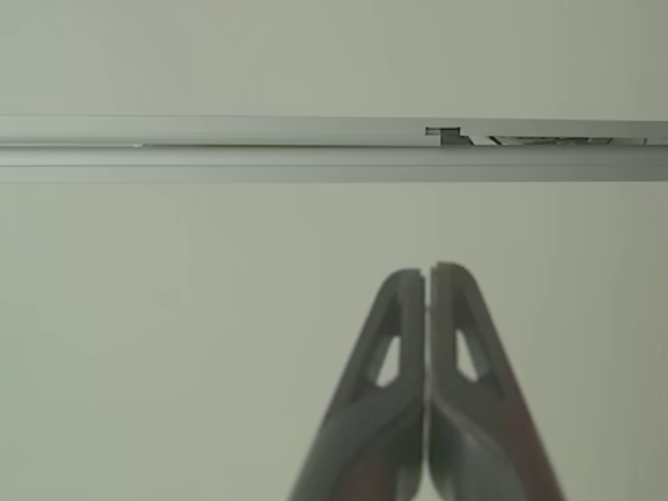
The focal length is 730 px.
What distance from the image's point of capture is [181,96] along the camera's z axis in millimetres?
735

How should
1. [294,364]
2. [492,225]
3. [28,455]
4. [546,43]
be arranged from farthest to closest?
1. [28,455]
2. [294,364]
3. [492,225]
4. [546,43]

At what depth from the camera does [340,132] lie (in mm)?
734

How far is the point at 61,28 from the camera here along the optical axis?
2.362 ft

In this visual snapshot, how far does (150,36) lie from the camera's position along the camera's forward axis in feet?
2.338

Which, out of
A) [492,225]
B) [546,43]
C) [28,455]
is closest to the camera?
[546,43]

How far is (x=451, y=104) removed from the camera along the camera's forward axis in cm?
70.8

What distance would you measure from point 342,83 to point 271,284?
9.44 inches

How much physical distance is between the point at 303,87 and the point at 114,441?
19.92 inches

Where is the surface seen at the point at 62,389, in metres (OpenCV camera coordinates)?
(-0.317, 0.163, 0.908)

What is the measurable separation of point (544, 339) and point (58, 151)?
1.829 feet

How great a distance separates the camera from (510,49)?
678 millimetres

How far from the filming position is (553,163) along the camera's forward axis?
2.383ft

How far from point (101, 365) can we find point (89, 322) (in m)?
0.058

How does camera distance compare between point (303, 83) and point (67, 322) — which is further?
point (67, 322)

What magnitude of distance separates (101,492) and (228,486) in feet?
0.537

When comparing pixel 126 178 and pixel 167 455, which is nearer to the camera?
pixel 126 178

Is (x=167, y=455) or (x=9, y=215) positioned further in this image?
(x=167, y=455)

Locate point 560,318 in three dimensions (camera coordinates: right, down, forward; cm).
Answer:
(25.4, 7.6, 79.9)

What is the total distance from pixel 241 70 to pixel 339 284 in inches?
9.88

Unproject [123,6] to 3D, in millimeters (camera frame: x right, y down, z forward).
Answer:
(-197, -231, 703)

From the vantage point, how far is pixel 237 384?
88.0cm

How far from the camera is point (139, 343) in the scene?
0.869 meters
